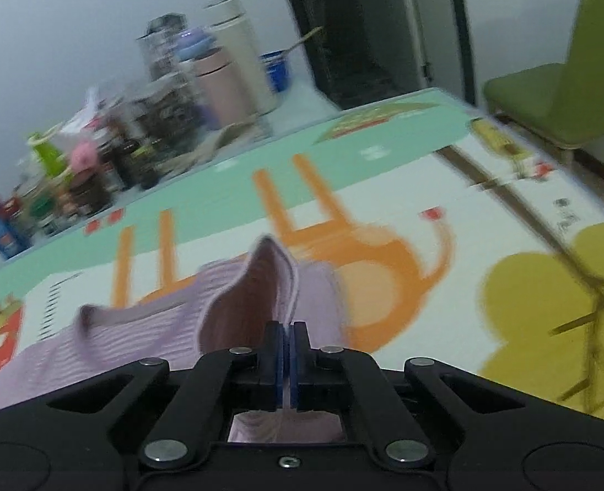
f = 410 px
The distance between the lens and point 210,212 is 55.8 centimeters.
Of point 581,464 and point 555,264, the more distant from the viewpoint is point 555,264.
A straight line from point 443,126 to point 210,212 would be 36.8 centimeters long.
